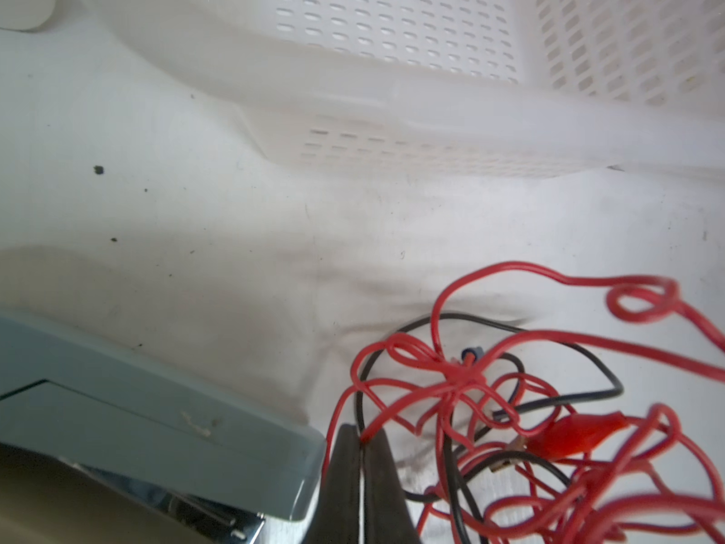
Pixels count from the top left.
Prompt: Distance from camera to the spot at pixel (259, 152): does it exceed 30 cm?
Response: No.

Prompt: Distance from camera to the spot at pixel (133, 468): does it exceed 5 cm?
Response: Yes.

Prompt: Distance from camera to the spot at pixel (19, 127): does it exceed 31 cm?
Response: No.

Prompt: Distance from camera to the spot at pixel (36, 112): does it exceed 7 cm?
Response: Yes.

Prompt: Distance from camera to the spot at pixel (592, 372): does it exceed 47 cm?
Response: No.

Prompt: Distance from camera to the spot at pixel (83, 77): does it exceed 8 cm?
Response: Yes.

